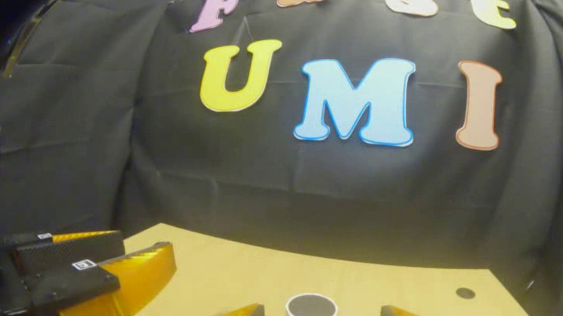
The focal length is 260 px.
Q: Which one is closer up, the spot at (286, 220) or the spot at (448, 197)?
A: The spot at (448, 197)
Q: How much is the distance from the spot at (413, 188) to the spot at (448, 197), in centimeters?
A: About 11.0 centimeters
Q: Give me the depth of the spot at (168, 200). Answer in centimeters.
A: About 96.8 centimeters
